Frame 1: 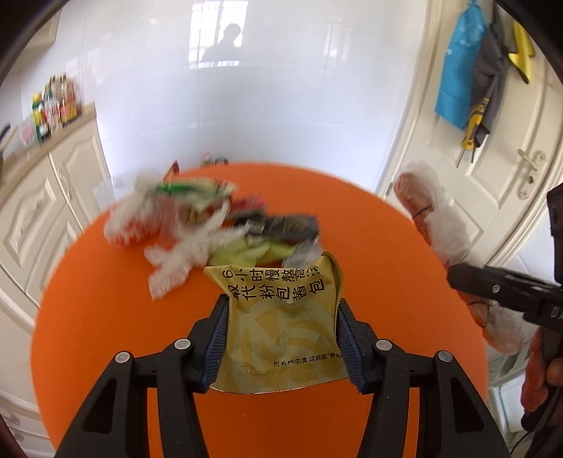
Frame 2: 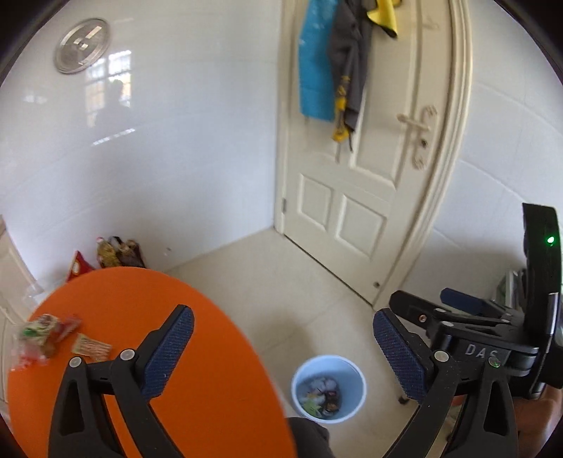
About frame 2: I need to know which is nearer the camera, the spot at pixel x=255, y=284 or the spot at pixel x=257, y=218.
the spot at pixel x=255, y=284
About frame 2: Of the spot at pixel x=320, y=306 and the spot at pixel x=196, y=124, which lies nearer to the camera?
the spot at pixel x=196, y=124
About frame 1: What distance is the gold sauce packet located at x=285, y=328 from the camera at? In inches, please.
4.1 inches
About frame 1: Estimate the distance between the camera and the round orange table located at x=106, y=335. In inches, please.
6.1 inches
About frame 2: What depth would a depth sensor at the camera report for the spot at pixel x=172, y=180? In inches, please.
40.9 inches
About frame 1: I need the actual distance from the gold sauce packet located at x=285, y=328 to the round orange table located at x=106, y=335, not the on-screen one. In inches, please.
7.6 inches
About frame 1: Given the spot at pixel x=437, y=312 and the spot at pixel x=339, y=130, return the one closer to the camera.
the spot at pixel x=437, y=312
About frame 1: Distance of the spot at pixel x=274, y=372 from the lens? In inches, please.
3.7 inches
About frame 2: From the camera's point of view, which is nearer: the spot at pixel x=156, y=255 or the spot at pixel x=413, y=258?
the spot at pixel x=413, y=258
